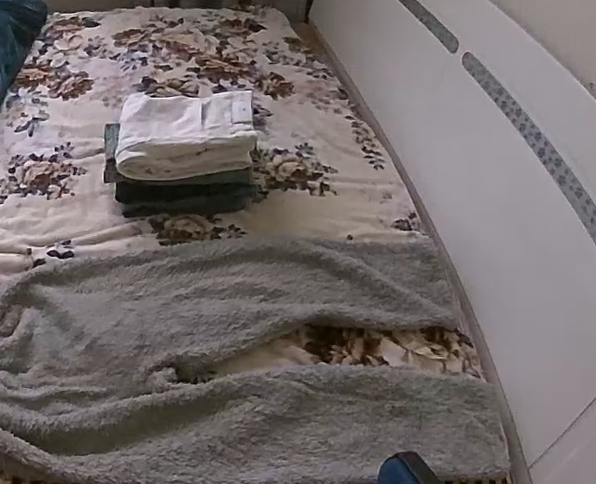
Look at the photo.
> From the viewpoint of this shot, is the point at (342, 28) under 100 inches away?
yes
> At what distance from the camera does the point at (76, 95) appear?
around 45.8 inches
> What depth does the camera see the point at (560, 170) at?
around 33.7 inches
